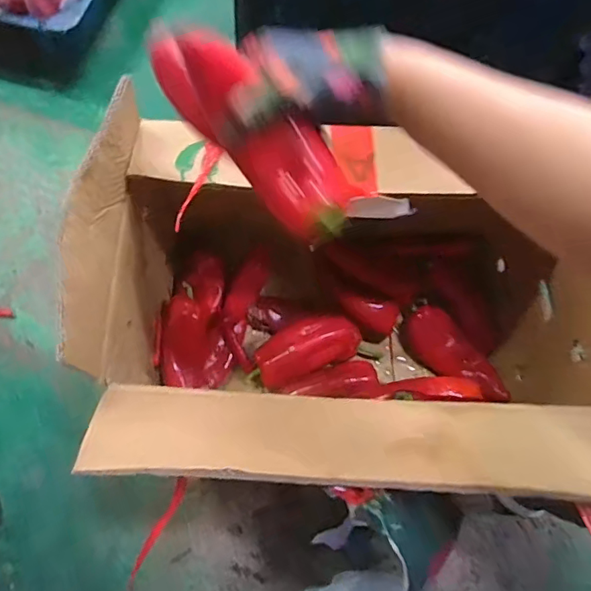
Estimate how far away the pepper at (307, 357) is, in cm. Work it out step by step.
Edges: (256, 368), (355, 325)
Actual size ≈ 16.0 cm
Apparent size = sqrt((355 - 256)^2 + (368 - 325)^2) = 108 px
Focal length ≈ 520 px
Depth = focal length * actual size / apparent size = 520 * 16.0 / 108 = 77.0 cm
